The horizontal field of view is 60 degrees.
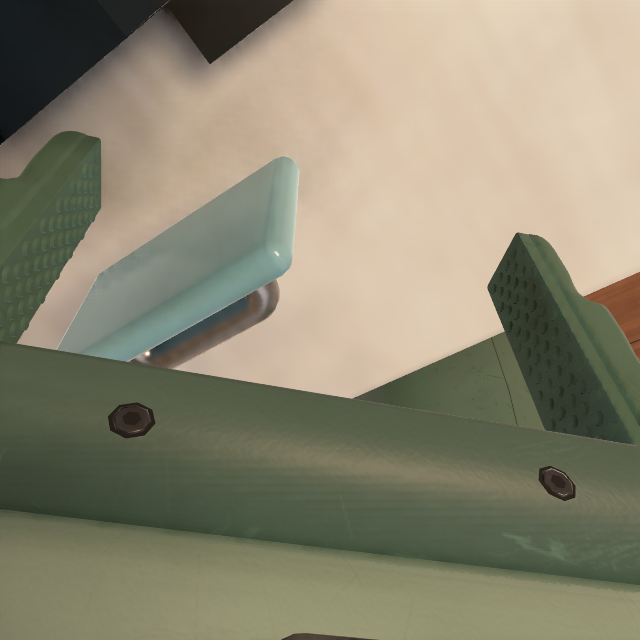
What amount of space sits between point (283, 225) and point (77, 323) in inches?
3.12

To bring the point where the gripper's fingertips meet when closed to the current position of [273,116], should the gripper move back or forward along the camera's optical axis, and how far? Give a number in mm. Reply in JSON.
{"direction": "forward", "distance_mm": 43}

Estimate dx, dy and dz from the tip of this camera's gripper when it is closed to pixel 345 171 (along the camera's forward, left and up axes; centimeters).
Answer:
(5.6, -1.1, 2.8)

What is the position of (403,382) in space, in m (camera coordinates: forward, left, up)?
(0.840, -0.127, -0.095)

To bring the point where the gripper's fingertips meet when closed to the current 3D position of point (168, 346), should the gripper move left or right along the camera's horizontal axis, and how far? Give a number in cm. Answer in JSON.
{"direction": "left", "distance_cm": 4.5}

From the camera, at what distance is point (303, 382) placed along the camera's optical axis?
276mm

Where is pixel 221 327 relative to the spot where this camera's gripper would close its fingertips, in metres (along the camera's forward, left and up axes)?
(0.013, 0.027, -0.030)

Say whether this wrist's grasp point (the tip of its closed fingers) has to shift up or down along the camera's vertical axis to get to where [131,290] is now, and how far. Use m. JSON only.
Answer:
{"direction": "down", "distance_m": 0.019}

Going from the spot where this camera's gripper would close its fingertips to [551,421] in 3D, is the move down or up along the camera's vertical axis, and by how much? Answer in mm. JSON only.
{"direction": "down", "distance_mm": 50}

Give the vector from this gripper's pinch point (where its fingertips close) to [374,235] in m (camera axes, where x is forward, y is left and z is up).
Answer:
(0.073, -0.024, 0.007)

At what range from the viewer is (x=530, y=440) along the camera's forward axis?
0.235 ft

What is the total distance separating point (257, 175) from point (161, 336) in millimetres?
59

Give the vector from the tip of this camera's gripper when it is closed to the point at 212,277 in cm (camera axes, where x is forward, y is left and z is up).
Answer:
(-1.3, 2.5, -1.7)

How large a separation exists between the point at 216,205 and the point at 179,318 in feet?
0.158

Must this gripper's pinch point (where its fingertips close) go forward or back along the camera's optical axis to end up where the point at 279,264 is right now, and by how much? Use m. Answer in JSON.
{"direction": "back", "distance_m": 0.019}

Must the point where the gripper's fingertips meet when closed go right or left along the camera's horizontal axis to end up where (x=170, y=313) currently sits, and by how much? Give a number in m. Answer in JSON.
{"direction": "left", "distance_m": 0.036}

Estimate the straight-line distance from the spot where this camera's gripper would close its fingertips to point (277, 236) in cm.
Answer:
2.0

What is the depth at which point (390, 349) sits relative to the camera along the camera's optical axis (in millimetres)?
262

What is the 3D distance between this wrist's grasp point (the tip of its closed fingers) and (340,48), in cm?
6.8

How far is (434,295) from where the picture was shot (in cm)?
24.2
